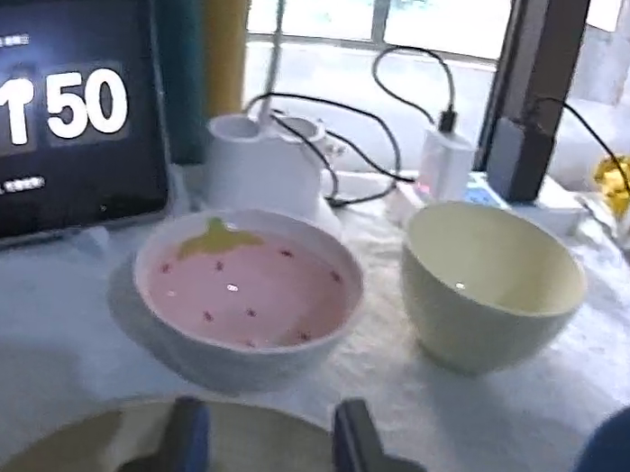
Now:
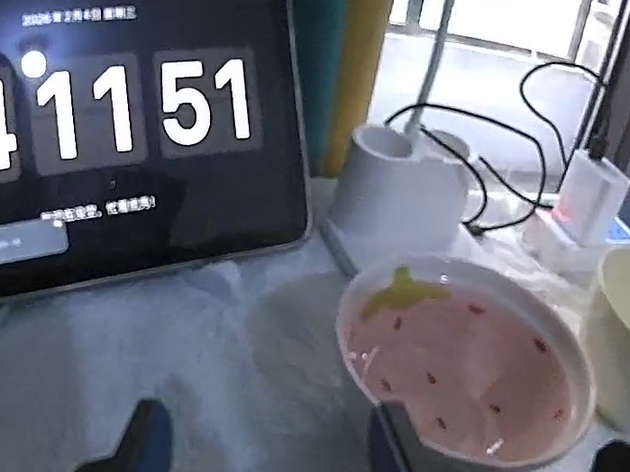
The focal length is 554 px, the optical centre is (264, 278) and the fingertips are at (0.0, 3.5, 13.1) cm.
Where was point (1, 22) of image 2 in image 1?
out of view
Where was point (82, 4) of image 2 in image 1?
out of view
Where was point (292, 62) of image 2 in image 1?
[154, 68]
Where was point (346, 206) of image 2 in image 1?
[210, 185]
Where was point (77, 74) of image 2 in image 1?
out of view
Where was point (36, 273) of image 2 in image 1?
out of view
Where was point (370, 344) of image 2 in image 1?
[191, 281]
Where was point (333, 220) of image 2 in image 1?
[201, 197]
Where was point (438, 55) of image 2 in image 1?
[280, 51]
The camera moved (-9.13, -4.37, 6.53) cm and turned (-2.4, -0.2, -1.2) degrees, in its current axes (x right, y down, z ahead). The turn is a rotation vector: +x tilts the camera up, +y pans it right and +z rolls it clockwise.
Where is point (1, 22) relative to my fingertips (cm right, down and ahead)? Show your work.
In image 1: out of view, so can't triangulate
Depth by eye ≈ 23.2 cm
Right of the camera ≈ -13.1 cm
Down from the camera ≈ -12.8 cm
Offset = (right, down, depth) - fingertips = (-13.1, -12.8, 23.2) - (0.0, 3.5, 13.1) = (-13.1, -16.3, 10.1) cm
If I closed now, would that point be between the fingertips? no
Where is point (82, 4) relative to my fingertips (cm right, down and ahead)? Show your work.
In image 1: out of view, so can't triangulate
Depth by eye ≈ 24.8 cm
Right of the camera ≈ -9.3 cm
Down from the camera ≈ -14.0 cm
Offset = (right, down, depth) - fingertips = (-9.3, -14.0, 24.8) - (0.0, 3.5, 13.1) = (-9.3, -17.5, 11.7) cm
If I closed now, would that point be between the fingertips? no
